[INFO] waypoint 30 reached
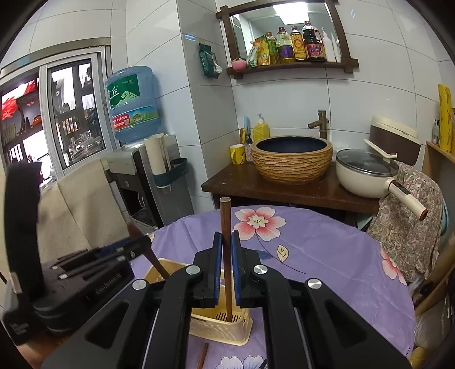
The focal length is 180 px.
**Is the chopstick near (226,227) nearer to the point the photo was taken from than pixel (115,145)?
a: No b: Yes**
b

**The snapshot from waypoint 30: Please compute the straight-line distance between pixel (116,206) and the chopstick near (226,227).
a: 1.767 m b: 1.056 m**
b

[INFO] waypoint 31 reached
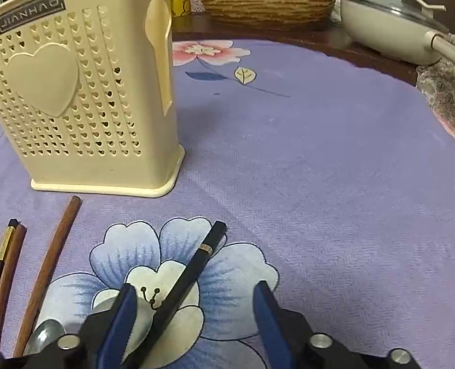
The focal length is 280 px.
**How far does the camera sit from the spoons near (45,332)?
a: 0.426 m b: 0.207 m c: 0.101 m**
c

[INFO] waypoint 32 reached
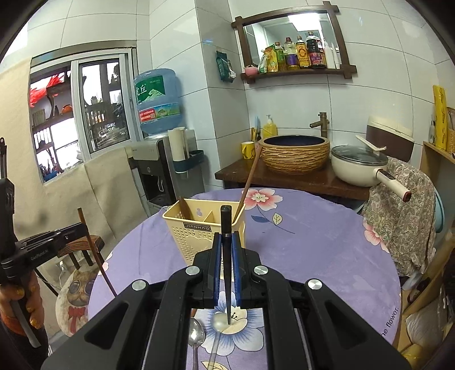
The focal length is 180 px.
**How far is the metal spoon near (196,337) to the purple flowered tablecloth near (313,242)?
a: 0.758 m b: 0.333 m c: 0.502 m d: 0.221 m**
b

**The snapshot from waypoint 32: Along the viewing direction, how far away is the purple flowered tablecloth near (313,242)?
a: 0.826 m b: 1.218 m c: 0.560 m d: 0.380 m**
d

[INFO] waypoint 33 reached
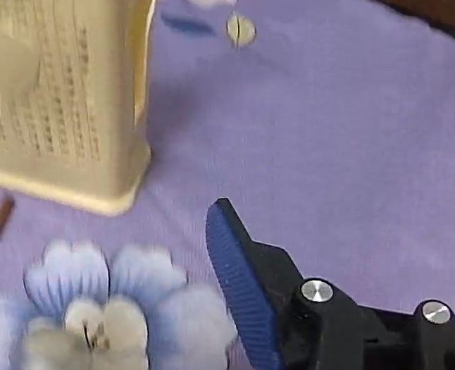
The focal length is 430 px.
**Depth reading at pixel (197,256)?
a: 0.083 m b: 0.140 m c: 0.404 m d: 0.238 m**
d

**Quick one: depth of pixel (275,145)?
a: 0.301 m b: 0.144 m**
a

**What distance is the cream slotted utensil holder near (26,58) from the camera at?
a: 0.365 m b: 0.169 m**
b

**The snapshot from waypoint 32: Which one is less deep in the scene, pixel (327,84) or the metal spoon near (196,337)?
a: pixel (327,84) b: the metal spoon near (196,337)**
b

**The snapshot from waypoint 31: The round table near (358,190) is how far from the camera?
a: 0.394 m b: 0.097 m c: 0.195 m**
c

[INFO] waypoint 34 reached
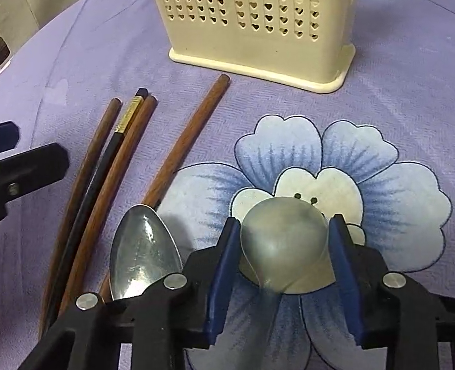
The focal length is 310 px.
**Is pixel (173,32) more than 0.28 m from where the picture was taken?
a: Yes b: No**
b

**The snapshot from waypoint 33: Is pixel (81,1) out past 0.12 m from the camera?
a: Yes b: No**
a

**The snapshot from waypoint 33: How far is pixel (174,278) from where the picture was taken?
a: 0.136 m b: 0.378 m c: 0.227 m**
c

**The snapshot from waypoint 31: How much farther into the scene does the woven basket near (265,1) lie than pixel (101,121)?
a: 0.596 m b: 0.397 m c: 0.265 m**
b

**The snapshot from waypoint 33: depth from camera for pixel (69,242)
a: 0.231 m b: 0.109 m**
a

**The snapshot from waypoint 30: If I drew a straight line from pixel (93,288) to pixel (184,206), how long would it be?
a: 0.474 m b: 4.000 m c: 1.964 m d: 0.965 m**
d

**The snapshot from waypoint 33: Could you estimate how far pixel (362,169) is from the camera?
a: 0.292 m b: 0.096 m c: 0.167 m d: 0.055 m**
a

